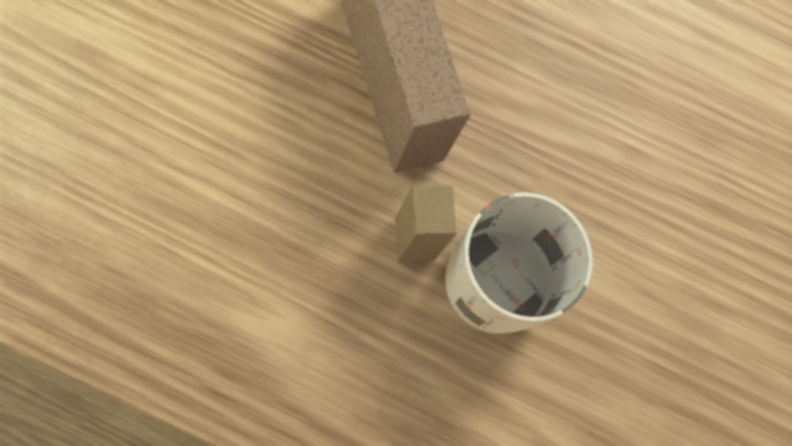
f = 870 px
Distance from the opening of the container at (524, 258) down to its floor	3.0 inches
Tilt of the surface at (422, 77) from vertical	90 degrees
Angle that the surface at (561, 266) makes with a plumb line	3 degrees
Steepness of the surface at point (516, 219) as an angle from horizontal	87 degrees
